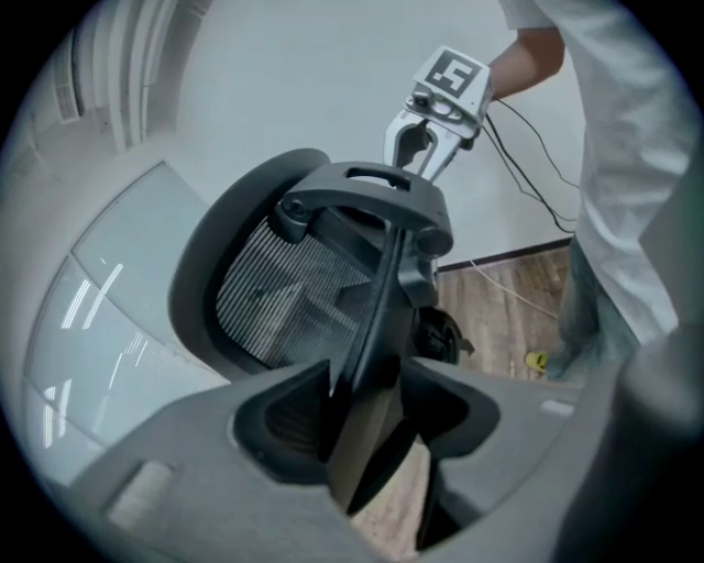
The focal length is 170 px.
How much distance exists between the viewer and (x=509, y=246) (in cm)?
90.0

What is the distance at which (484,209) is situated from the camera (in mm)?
795

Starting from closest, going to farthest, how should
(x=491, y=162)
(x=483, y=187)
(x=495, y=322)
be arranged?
(x=491, y=162) → (x=483, y=187) → (x=495, y=322)

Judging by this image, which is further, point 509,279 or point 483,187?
point 509,279

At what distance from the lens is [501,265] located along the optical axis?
95.8cm

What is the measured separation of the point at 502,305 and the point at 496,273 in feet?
0.813

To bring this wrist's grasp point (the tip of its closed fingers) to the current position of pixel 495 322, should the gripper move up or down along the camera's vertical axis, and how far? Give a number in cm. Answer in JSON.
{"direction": "down", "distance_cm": 19.9}

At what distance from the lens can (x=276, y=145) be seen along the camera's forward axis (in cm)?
83.1

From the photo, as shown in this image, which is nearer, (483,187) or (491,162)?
(491,162)

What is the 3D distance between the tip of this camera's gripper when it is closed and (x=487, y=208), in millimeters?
1110

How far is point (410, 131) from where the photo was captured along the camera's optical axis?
0.175m

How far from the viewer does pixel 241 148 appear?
0.875 metres

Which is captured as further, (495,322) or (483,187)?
(495,322)

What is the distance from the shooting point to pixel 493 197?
0.724 metres

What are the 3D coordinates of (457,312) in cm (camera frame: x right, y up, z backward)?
(65.9, -21.7, -101.2)

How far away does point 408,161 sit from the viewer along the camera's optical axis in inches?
8.95

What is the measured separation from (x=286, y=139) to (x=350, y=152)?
0.423 meters

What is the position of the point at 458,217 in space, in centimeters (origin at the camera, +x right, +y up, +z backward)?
(60.5, 38.7, -88.9)

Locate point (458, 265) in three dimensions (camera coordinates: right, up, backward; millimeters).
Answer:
(756, 115, -1155)

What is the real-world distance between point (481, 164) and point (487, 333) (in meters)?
0.934

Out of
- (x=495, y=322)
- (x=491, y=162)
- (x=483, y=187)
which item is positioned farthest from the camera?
(x=495, y=322)

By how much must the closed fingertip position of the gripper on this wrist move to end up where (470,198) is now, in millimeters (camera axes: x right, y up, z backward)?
(621, 518, -669)

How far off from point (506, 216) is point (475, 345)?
80.3 cm

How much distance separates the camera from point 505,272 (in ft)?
3.006

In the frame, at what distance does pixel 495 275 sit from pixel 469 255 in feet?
0.763

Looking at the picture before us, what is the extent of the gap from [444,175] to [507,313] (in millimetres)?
875
